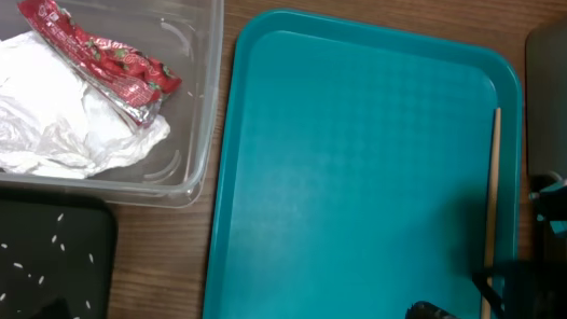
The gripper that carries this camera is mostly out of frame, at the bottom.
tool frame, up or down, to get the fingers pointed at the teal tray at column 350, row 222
down

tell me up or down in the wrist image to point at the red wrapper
up

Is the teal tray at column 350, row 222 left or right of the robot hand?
right

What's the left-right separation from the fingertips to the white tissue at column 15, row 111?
0.179 m left

